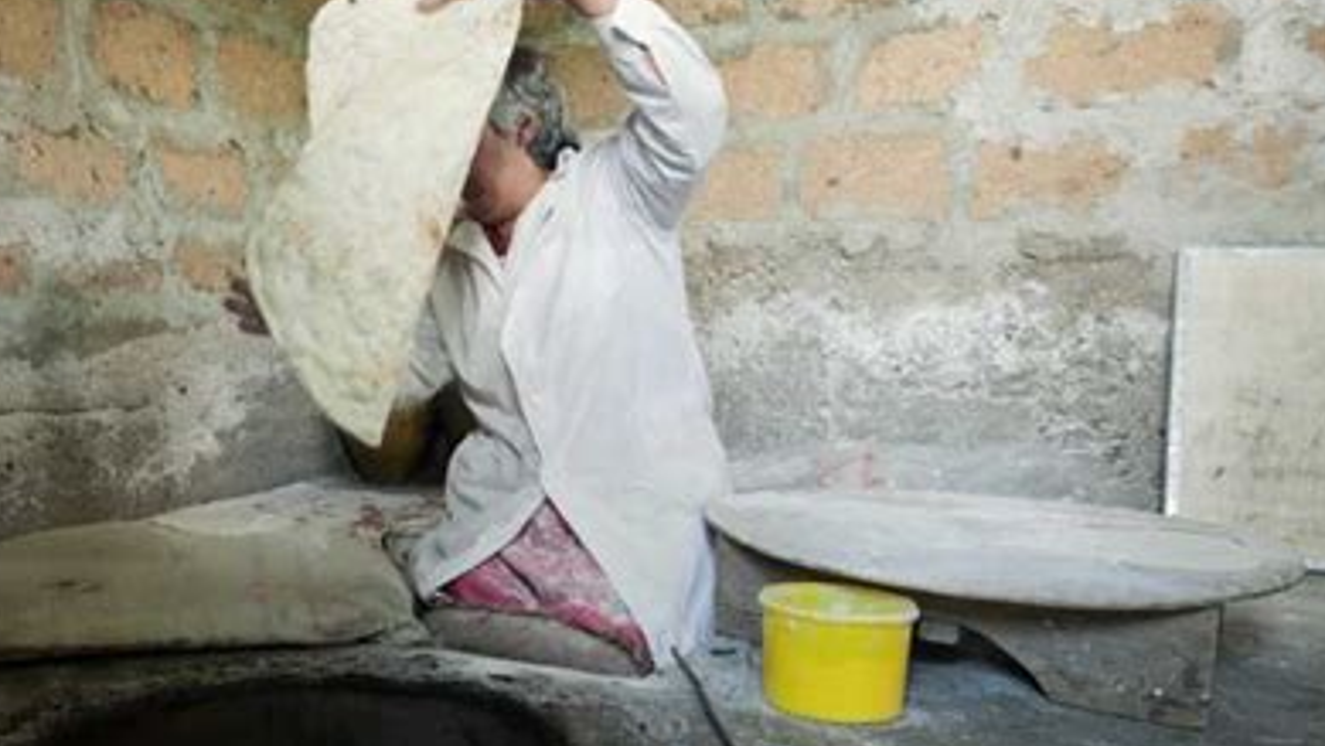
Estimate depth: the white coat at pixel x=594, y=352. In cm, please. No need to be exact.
Close to 190 cm.
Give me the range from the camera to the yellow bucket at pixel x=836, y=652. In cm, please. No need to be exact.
165 cm, roughly.
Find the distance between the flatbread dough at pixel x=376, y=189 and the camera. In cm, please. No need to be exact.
Somewhere near 161 cm.
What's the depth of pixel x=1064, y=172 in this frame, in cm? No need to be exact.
240 cm, roughly.
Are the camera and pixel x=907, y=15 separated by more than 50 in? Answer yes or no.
yes
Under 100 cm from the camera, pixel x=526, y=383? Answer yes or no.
no
